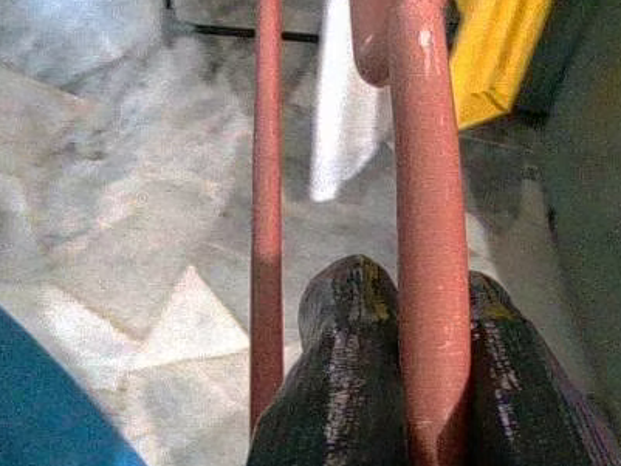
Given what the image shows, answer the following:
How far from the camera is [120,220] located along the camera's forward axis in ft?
3.184

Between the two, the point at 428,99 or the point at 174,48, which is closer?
the point at 428,99

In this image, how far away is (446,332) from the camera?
6.6cm

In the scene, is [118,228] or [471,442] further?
[118,228]

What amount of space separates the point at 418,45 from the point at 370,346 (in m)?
0.038

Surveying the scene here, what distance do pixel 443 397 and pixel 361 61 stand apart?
0.192 feet

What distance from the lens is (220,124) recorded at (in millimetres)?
1123

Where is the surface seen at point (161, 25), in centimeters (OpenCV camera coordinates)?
(-28.3, -39.7, 126.6)

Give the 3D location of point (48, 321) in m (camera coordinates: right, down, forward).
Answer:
(-0.345, 0.118, 0.859)

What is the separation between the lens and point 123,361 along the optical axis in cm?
84.0

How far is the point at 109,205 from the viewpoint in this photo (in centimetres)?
98.3

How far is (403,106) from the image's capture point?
0.251 ft

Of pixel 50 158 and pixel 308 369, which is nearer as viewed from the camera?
pixel 308 369

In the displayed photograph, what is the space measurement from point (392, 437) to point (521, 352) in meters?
0.018

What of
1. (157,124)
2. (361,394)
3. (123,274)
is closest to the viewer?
(361,394)

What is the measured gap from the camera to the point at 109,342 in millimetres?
852

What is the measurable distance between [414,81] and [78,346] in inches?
33.27

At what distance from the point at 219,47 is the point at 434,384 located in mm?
1259

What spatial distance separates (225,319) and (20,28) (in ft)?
2.284

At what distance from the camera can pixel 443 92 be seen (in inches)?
3.06

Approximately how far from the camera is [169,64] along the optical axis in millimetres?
1200

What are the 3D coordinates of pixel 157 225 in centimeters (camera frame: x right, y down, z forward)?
(-22.9, -1.0, 97.4)

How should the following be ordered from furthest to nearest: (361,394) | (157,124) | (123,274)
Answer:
(157,124), (123,274), (361,394)
